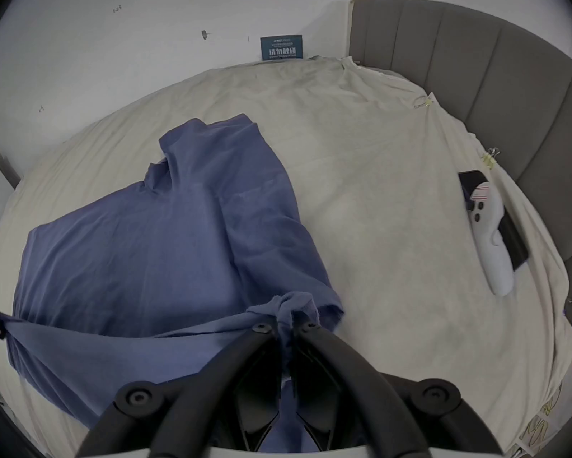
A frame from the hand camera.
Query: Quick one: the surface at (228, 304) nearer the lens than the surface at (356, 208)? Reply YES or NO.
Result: YES
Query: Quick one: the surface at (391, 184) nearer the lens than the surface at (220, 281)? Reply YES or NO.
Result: NO
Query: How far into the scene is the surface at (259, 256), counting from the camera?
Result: roughly 17.2 cm
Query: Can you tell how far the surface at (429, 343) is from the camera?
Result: roughly 13.2 cm
